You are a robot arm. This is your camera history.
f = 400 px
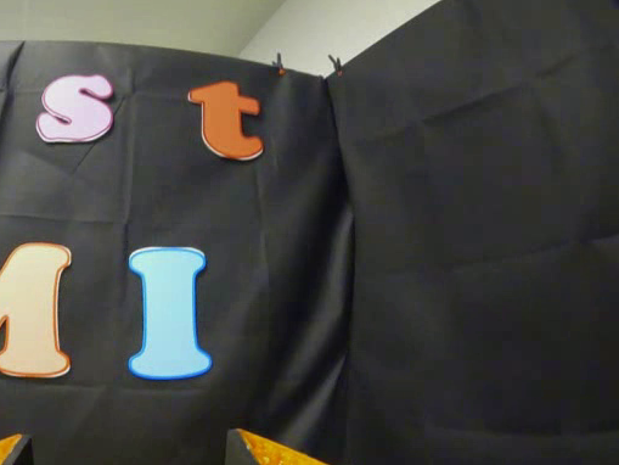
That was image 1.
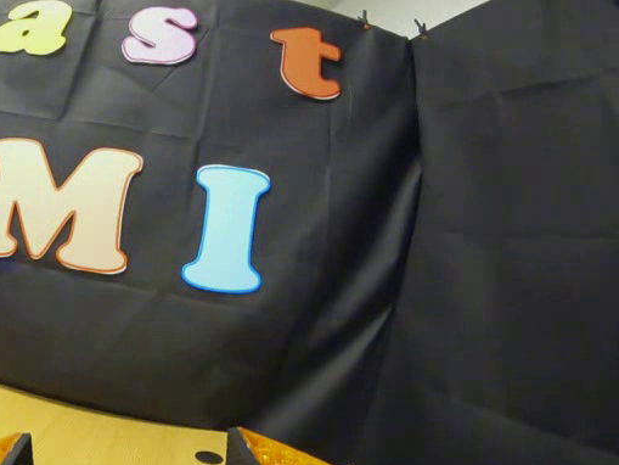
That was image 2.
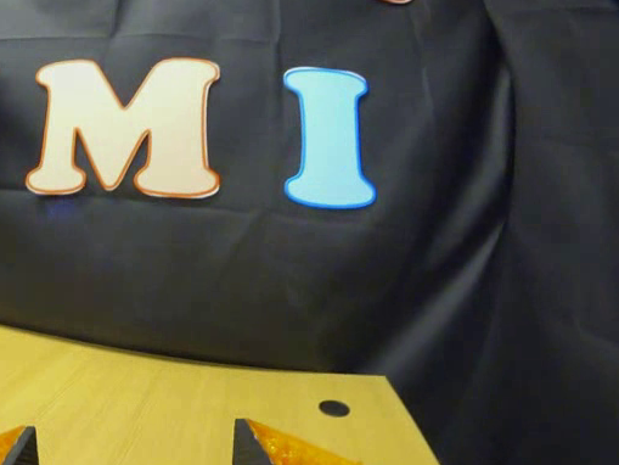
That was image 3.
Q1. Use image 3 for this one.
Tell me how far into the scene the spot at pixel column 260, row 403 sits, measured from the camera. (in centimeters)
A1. 56.6

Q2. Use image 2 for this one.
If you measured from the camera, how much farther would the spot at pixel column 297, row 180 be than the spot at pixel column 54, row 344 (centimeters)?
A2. 25.7

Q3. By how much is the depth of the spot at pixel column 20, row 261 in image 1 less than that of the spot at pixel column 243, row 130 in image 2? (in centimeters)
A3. 28.2

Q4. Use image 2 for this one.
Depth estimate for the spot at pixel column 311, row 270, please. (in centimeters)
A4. 86.9

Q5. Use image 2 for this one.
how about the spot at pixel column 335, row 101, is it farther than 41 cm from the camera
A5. yep

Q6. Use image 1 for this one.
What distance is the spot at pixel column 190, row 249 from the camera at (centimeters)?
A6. 78.5

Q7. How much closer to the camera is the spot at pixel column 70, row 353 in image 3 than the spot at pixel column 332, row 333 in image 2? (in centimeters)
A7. 32.8

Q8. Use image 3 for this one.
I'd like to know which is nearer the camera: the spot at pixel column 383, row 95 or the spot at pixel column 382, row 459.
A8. spot at pixel column 382, row 459

